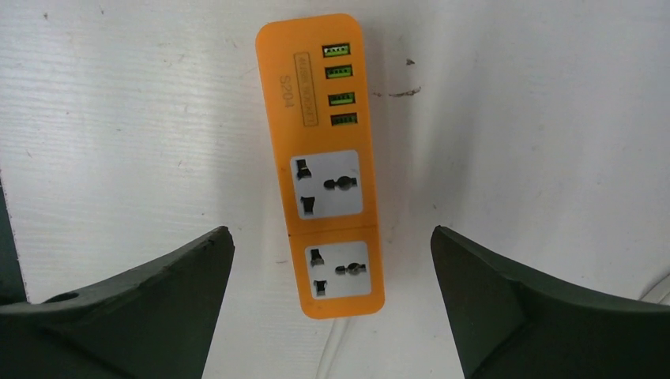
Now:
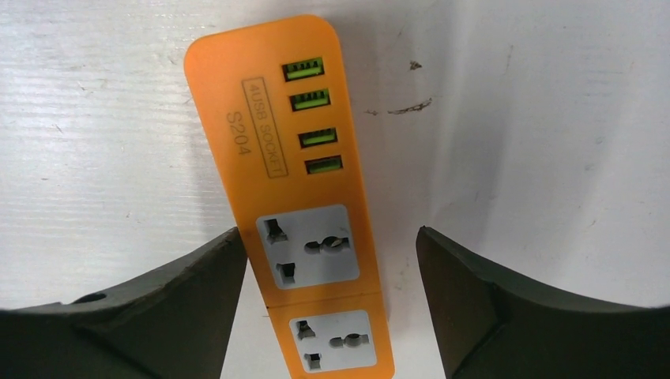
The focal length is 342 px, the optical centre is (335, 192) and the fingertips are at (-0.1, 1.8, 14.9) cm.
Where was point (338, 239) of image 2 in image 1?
[349, 178]
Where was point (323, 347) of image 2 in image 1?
[329, 275]
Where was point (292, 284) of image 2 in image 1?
[311, 215]
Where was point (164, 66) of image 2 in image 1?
[228, 48]
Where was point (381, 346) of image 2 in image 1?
[375, 275]
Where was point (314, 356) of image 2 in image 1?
[321, 283]
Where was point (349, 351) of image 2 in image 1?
[350, 279]
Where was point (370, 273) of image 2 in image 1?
[370, 208]
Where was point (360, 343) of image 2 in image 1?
[359, 272]
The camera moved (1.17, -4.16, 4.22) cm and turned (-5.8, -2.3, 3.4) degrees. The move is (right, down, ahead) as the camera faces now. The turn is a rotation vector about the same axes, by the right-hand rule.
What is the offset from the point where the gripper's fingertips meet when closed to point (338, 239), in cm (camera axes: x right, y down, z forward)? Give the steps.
Same point in image 1: (349, 178)
Lens distortion: small
With the camera's turn undone = (349, 178) rotated by (5.8, 2.3, -3.4) degrees = (361, 142)
Parallax in y = 142 - 239 = -97 px
Pixels from centre = 142 - 192 = -50 px
Depth = (focal length * move down - pixels from centre * move ahead) / parallax = (342 * (-4.16) - (-50) * 4.22) / (-97) = (-1422.72 - (-211)) / (-97) = -1211.72 / (-97) = 12.5 cm
Right of the camera = (x - centre x) * depth / focal length = (338 - 335) * 12.5 / 342 = 0.1 cm
Down from the camera = (y - centre y) * depth / focal length = (239 - 192) * 12.5 / 342 = 1.7 cm
Offset = (right, down, depth) - fingertips = (0.1, 1.7, 12.5) - (-0.1, 1.8, 14.9) = (0.2, -0.1, -2.4) cm
Would the fingertips close on that exact spot? no
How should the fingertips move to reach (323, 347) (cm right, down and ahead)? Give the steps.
Same point in image 1: (329, 275)
Lens distortion: small
With the camera's turn undone = (329, 275) rotated by (5.8, 2.3, -3.4) degrees = (347, 239)
Parallax in y = 239 - 347 = -108 px
Pixels from centre = 239 - 192 = 47 px
Depth = (focal length * move down - pixels from centre * move ahead) / parallax = (342 * (-4.16) - 47 * 4.22) / (-108) = (-1422.72 - 198.34) / (-108) = -1621.06 / (-108) = 15.0 cm
Right of the camera = (x - centre x) * depth / focal length = (323 - 335) * 15.0 / 342 = -0.5 cm
Down from the camera = (y - centre y) * depth / focal length = (347 - 192) * 15.0 / 342 = 6.8 cm
Offset = (right, down, depth) - fingertips = (-0.5, 6.8, 15.0) - (-0.1, 1.8, 14.9) = (-0.4, 5.0, 0.1) cm
Would the fingertips close on that exact spot? no
